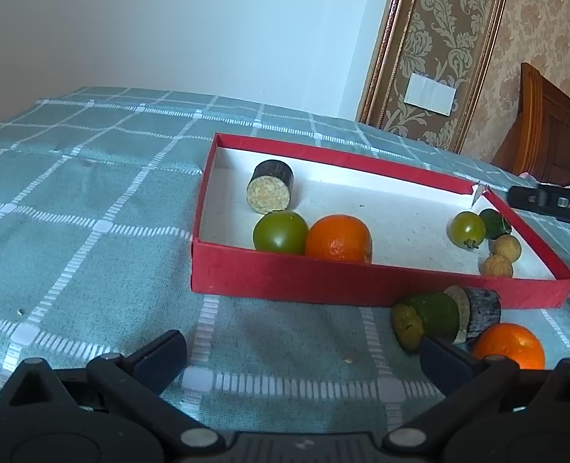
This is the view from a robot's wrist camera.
Query: Depth of the green checked cover at 75,233 from the viewer in inches? Reply in plain English.
Result: The picture puts the green checked cover at 75,233 at a depth of 8.2 in.
Query: How far off is the orange at 509,346 from whoever took this picture in inches? Reply in plain English.
Result: Measured from the camera, the orange at 509,346 is 5.9 in away.
Query: Tell me: the white floor at 409,232 or the dark cut cylinder at 272,186, which is nearer the camera? Reply in plain English.
Result: Of the two, the white floor at 409,232 and the dark cut cylinder at 272,186, the one nearest the camera is the dark cut cylinder.
Query: Which object, the dark green fruit at 495,223 or point 351,81, has more distance to the camera? Reply in plain English.
Result: Out of the dark green fruit at 495,223 and point 351,81, the one further from the camera is point 351,81.
Query: depth of the small green tomato at 467,229 relative to point 24,259, how much more
In inches, please. Reply in plain English.
Result: Along the optical axis, the small green tomato at 467,229 is offset behind point 24,259 by 4.4 in.
Query: quick check: point 496,49 or point 5,207 closer to cam? Reply in plain English.
Result: Between point 496,49 and point 5,207, the one more in the foreground is point 5,207.
